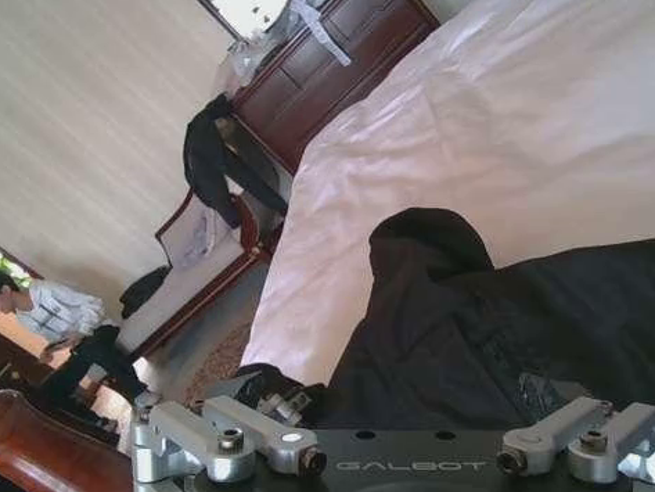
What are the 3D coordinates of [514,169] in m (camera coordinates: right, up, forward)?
(0.200, 0.081, 0.568)

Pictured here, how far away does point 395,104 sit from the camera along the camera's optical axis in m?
1.224

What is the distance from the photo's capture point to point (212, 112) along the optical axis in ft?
9.575

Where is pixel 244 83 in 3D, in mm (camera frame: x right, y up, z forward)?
(-455, 897, 3067)

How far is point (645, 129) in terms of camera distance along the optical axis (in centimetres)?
45.4

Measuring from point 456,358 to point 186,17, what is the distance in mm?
3466

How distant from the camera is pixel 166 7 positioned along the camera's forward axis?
3.342 metres

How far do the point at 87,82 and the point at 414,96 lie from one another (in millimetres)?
3074

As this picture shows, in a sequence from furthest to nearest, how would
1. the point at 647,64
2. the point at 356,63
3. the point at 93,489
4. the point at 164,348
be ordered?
the point at 164,348
the point at 356,63
the point at 93,489
the point at 647,64

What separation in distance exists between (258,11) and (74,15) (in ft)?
3.732

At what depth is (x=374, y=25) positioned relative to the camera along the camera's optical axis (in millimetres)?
2826

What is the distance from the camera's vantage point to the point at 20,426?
2.217ft

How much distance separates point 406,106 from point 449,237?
77.3cm

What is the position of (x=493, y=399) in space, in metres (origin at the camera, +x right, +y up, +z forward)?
(0.099, -0.092, 0.314)

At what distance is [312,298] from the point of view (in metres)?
0.719

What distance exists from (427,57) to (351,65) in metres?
1.676

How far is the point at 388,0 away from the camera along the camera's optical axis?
276.8cm

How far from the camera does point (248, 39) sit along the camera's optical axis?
3.080 m

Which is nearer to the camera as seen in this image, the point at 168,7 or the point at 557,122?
the point at 557,122

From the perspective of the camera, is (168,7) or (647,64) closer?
(647,64)

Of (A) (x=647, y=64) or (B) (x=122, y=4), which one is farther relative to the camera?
(B) (x=122, y=4)

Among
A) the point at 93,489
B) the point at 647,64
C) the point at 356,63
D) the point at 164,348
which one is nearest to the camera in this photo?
the point at 647,64

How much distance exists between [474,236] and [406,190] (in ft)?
1.125
